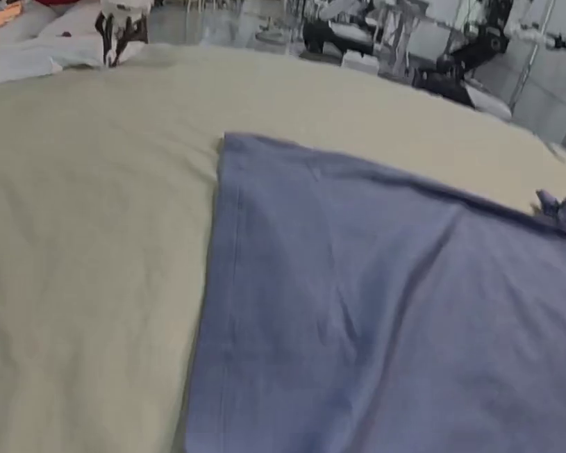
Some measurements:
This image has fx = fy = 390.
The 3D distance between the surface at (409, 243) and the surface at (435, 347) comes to 11.8 centimetres.
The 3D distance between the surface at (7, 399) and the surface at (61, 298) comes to 7.7 centimetres.
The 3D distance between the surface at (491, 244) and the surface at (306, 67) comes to 66.8 centimetres.
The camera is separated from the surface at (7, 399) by 15.6 centimetres.
